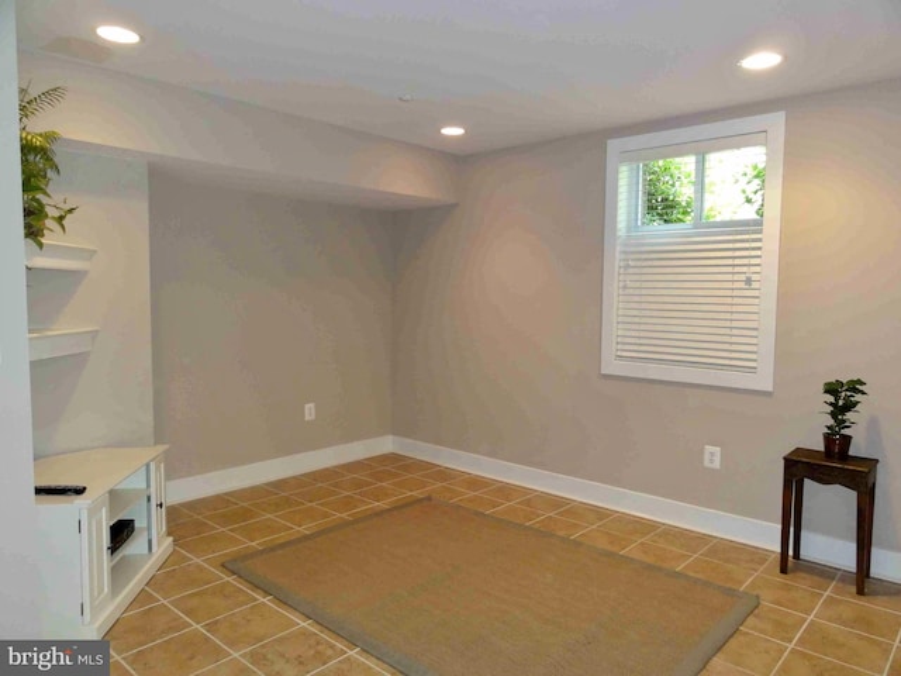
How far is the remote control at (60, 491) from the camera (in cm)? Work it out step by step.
Edge pixels: (34, 490), (86, 490)
Actual size across the view ≈ 20.5 cm
Size in the image = 86 - 34 = 52 px
Focal length ≈ 640 px
Distance from the camera = focal length × actual size / size in the image = 640 × 20.5 / 52 = 252.3 cm
